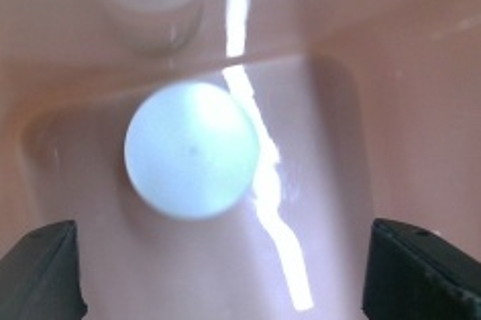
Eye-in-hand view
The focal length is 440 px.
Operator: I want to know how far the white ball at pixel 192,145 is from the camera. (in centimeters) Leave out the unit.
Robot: 13.5
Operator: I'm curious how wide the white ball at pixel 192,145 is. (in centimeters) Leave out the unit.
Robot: 4.0
